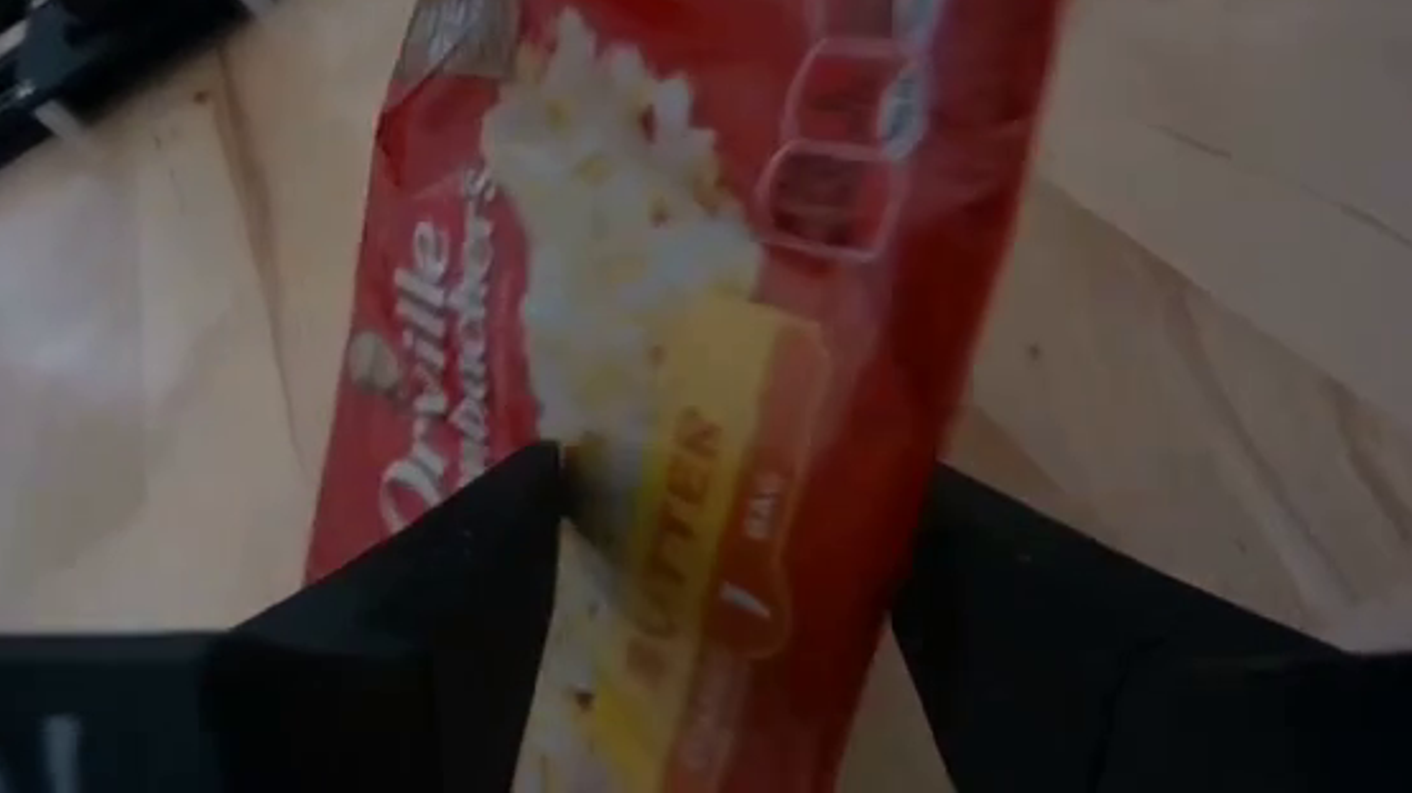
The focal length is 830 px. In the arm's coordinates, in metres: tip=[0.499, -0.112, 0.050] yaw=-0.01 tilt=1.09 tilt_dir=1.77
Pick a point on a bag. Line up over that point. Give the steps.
Bag: pixel (699, 258)
Where the gripper would land: (729, 486)
Offset right in the image ≈ 0.007 m (measured parallel to the ground, though from here the point appears left of the landing spot)
Offset up in the image ≈ 0.011 m
Image right, in the arm's axes = (cos(yaw), sin(yaw)) = (cos(-0.01), sin(-0.01)) = (1.000, -0.010)
Image up, in the arm's axes = (-sin(yaw), cos(yaw)) = (0.010, 1.000)
Move = offset right * image right + offset up * image up = 0.007 * (1.000, -0.010) + 0.011 * (0.010, 1.000) = (0.007, 0.011) m
Goal = tip + move = (0.499, -0.112) + (0.007, 0.011) = (0.506, -0.101) m
Length of the move = sqrt(0.007^2 + 0.011^2) = 0.013 m
Lined up to begin with (within 0.02 m)? 0.013 < 0.02, so yes
